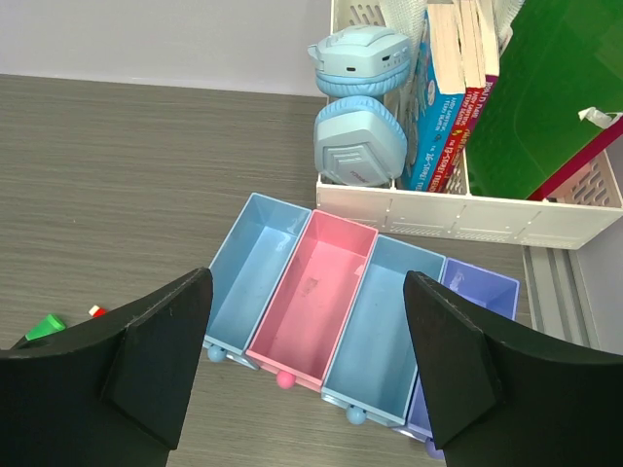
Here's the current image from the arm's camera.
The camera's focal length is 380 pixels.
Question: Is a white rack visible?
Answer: Yes.

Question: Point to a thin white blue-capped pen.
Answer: I don't see a thin white blue-capped pen.

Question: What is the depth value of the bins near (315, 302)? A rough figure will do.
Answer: Its depth is about 438 mm.

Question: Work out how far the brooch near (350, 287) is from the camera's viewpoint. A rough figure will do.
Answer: This image doesn't seem to have a brooch in it.

